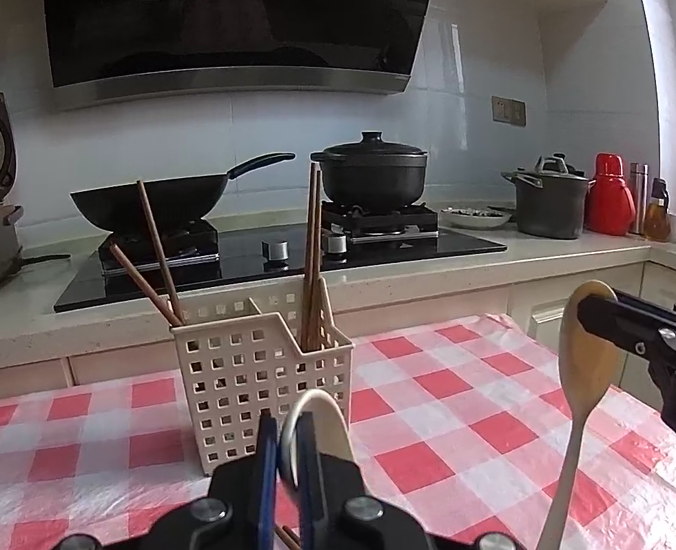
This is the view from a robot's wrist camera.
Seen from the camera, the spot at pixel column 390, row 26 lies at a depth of 0.959 m.
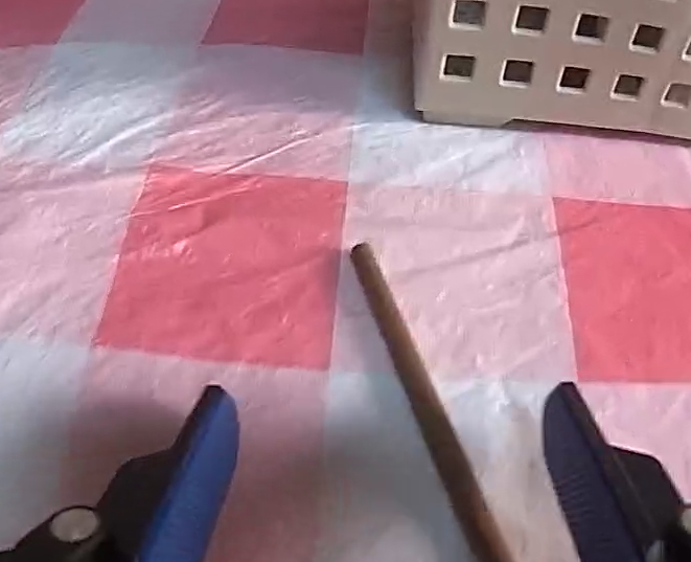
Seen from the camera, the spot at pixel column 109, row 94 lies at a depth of 0.192 m.
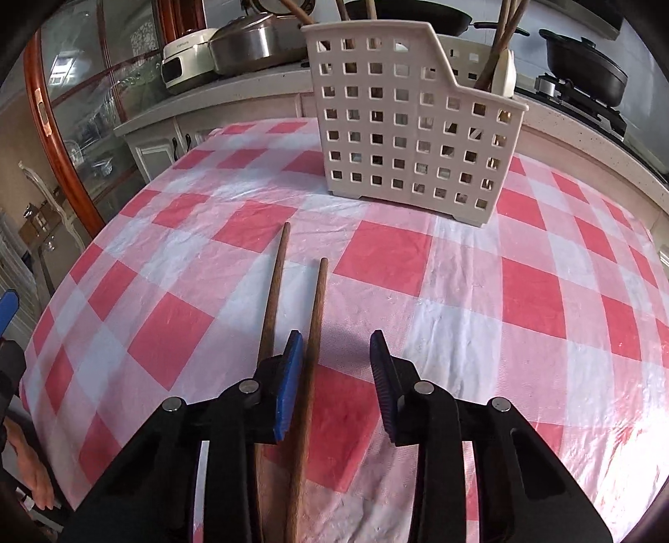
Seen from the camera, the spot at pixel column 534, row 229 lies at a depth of 0.182 m.
